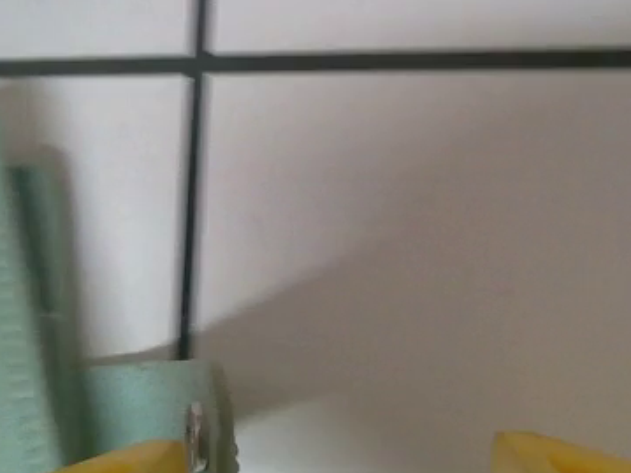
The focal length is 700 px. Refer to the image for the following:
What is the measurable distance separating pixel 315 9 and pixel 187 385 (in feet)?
0.24

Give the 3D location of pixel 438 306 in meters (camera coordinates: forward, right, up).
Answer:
(0.120, 0.021, -0.012)

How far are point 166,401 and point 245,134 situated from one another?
5.3 cm

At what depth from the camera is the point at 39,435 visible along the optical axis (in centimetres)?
13.9

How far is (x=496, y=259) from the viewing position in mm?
118

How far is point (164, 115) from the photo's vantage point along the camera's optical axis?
0.13 meters

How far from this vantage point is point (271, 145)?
5.05 inches

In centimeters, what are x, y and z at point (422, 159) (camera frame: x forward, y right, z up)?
(12.1, 1.9, 1.4)

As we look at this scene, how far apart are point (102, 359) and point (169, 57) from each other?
0.198 ft

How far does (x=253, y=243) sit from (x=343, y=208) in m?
0.02

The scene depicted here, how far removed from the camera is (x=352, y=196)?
124 mm

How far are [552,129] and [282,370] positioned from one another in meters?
0.06

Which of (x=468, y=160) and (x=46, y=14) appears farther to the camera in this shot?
(x=46, y=14)

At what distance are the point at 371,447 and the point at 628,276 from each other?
0.171 feet

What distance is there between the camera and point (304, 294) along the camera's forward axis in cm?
12.6

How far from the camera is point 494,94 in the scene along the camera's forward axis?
118 mm

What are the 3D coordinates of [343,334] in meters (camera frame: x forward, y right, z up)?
(0.124, 0.005, -0.017)

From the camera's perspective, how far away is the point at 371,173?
123 millimetres

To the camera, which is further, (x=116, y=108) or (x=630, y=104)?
(x=116, y=108)

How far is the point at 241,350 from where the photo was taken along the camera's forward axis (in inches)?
5.08
